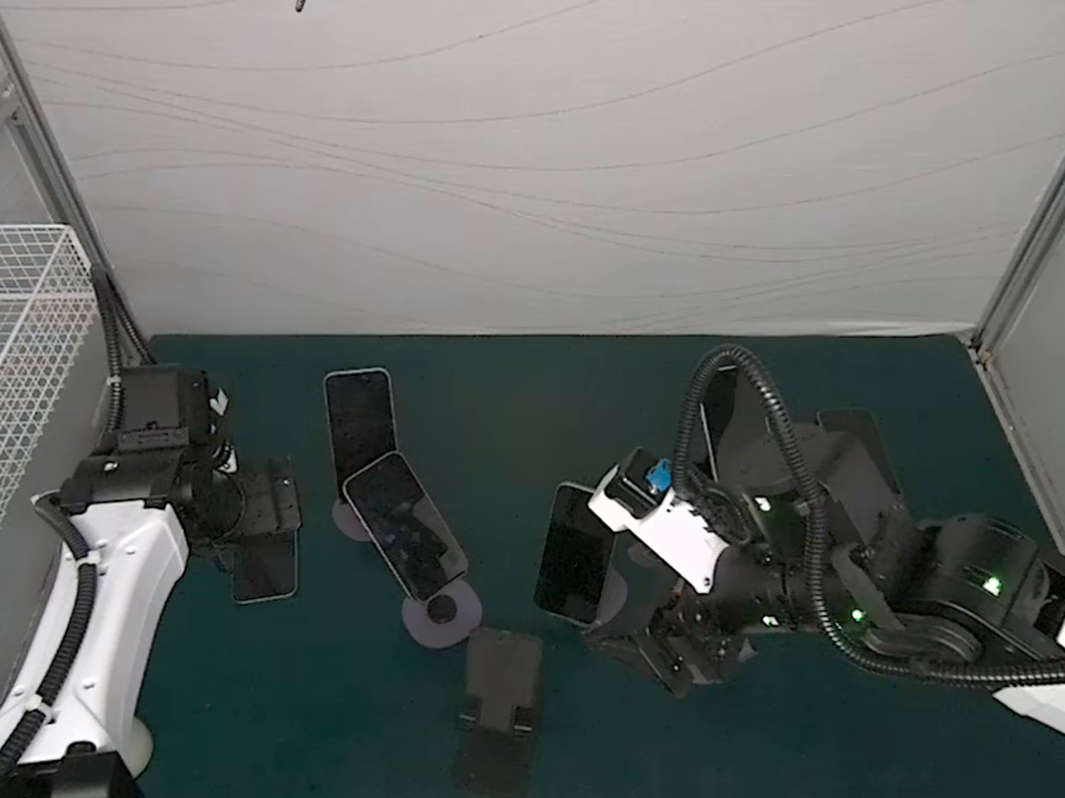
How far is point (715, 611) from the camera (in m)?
0.566
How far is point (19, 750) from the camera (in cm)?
42.8
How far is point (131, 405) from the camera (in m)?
0.652
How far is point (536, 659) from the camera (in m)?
0.822
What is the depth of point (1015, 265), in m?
1.173
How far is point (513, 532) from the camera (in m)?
0.922
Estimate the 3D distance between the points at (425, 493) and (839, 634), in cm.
53.0
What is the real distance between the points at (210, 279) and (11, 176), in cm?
25.3
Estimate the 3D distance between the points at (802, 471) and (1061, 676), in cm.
15.2
